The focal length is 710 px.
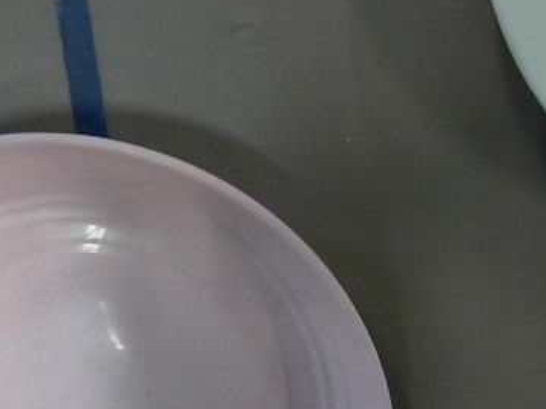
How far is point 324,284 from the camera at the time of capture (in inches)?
8.22

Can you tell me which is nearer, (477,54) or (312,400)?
(477,54)

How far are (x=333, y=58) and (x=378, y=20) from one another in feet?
0.056

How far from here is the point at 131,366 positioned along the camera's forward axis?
0.759 feet

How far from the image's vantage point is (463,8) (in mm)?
205

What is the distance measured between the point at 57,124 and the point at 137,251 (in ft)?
0.151

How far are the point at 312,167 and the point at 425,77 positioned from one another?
0.142 ft

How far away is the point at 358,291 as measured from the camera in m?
0.225

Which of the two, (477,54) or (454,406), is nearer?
(477,54)

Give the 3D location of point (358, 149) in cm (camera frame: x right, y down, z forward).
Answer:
(2.6, -1.7, 21.4)

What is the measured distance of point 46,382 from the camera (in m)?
0.234

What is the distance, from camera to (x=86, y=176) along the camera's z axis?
0.688ft

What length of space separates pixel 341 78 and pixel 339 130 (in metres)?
0.016

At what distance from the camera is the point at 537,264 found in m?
0.222

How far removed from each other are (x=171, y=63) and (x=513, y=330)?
135 millimetres

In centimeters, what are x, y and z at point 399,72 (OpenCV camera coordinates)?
(3.7, -3.9, 20.9)

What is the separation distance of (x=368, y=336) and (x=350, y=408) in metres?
0.028

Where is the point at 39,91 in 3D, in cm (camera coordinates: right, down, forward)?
(-7.0, -3.4, 21.3)

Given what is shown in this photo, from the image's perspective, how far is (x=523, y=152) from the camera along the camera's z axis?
0.703 feet

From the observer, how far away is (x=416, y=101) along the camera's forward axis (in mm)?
211
